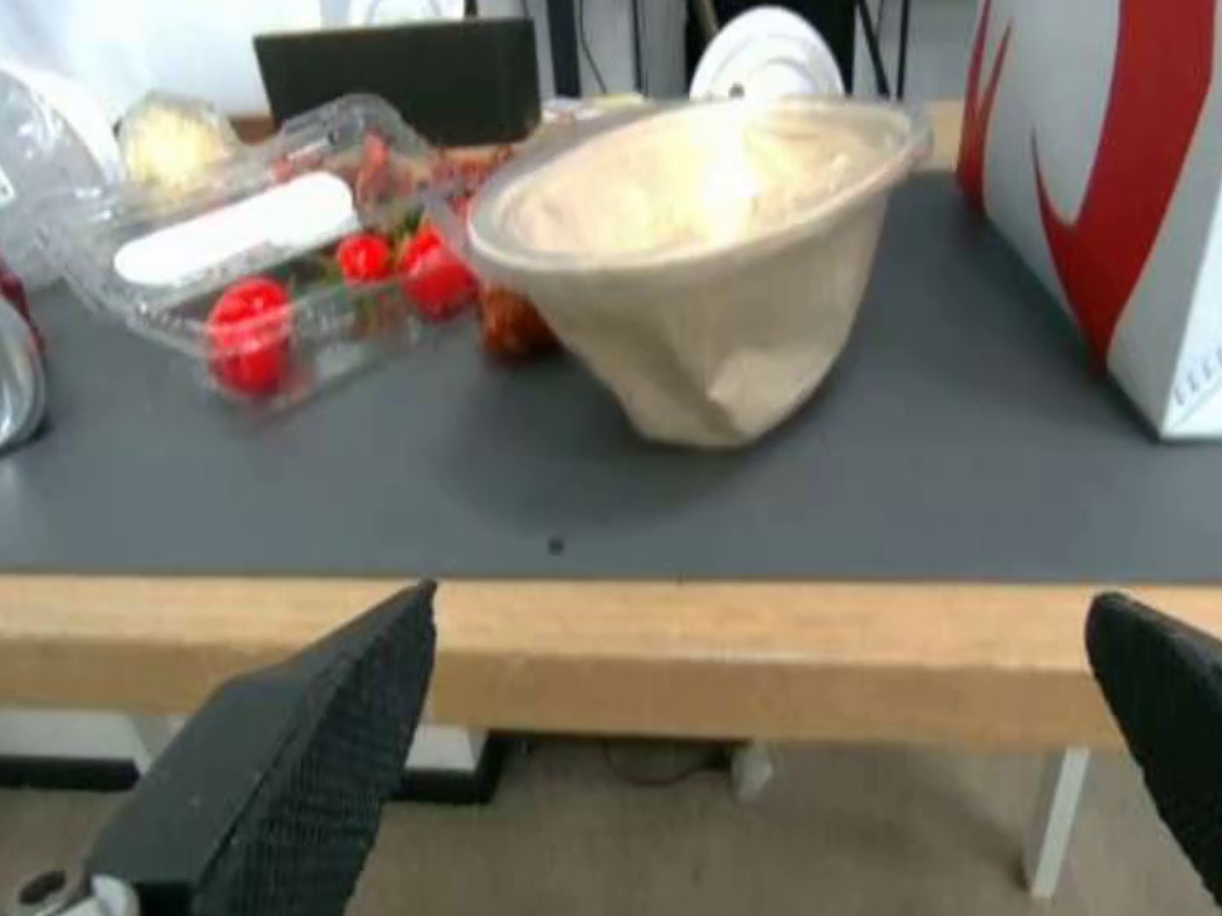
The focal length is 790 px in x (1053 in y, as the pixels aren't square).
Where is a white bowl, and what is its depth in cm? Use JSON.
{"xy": [740, 275], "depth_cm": 22.7}
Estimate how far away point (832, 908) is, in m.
1.114
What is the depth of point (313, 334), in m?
0.354
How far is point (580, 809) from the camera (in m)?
1.241
